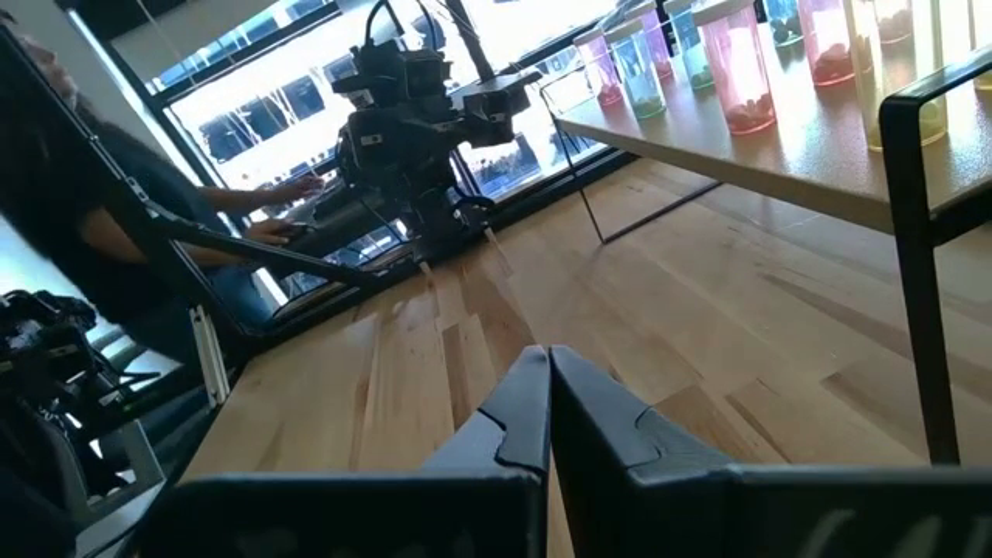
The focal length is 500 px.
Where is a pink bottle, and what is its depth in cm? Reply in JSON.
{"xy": [735, 70], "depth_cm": 23.4}
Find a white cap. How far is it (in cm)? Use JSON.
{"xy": [628, 28], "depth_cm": 32.4}
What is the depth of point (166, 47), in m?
2.683
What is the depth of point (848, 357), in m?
0.295
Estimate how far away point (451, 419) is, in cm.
41.0
